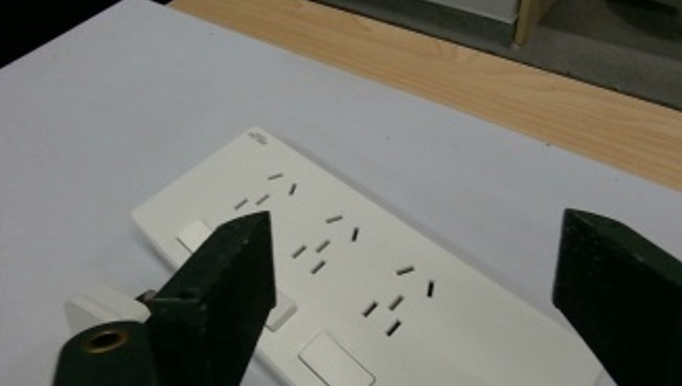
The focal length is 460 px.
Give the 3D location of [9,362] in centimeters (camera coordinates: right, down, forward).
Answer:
(-15.4, 7.9, 22.0)

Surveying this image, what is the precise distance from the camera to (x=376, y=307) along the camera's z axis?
0.605 ft

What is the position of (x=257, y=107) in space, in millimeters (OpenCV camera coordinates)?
(-57, -59, 320)

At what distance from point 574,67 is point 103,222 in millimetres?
1341

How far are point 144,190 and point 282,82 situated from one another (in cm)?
12.1

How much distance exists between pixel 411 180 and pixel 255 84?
0.483ft

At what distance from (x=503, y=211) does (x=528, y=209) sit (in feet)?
0.044

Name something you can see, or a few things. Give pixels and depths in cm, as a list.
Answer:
- white power strip [353,274]: 19.6 cm

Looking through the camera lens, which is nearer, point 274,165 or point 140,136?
point 274,165

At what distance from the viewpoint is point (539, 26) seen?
4.662 ft

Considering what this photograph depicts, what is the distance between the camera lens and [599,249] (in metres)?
0.082

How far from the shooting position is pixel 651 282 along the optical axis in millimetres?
68

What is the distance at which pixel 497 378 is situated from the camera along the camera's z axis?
0.159 meters

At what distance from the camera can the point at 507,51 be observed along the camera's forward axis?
4.423 feet

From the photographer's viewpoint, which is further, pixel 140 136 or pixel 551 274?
pixel 140 136

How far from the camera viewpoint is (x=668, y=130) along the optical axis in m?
0.286

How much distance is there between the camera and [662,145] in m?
0.279

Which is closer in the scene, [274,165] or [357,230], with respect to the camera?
[357,230]
